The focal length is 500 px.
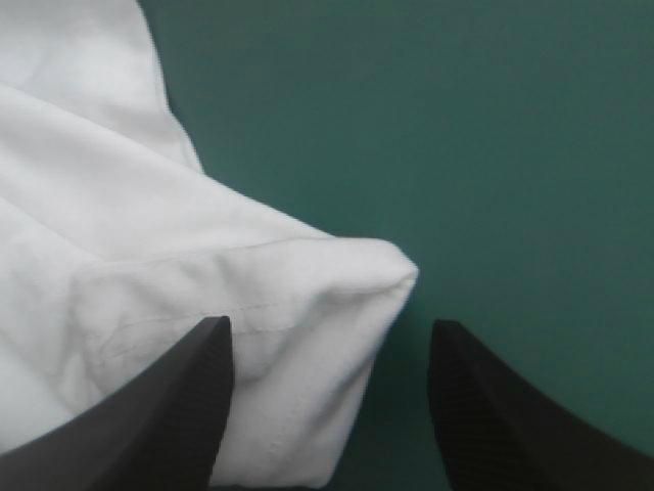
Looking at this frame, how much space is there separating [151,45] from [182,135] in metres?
0.03

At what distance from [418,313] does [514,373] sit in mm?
58

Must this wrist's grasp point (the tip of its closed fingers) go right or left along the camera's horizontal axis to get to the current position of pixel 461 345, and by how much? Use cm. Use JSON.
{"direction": "right", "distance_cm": 2.6}

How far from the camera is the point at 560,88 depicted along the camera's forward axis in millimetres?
155

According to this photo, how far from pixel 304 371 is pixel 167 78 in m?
0.09

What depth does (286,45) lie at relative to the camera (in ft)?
0.50

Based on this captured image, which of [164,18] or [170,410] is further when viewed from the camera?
[164,18]

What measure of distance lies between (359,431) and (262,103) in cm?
10.1

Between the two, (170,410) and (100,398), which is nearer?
(170,410)

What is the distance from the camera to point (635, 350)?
0.15m

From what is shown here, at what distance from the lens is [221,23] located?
0.495ft

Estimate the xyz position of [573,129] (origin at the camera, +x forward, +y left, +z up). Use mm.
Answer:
(154, -75, 28)

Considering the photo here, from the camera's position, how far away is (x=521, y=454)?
71 mm

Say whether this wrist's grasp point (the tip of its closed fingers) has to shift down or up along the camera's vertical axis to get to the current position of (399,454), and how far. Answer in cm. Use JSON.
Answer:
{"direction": "down", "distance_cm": 3.6}

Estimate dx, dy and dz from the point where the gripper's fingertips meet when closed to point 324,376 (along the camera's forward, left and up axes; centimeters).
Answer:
(1.7, 0.2, -1.1)

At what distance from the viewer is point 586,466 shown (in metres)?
0.07

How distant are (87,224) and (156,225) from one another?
19 mm

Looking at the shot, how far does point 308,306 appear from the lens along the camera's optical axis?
0.13 meters

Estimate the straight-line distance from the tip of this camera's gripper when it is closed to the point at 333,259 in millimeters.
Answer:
26

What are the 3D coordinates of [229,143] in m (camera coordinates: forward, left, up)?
(0.150, 0.028, 0.023)

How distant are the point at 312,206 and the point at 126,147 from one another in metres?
0.06

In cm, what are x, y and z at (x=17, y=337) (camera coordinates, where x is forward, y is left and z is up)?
(14.0, 8.4, -3.2)

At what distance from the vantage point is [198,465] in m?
0.10

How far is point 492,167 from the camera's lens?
6.02 inches
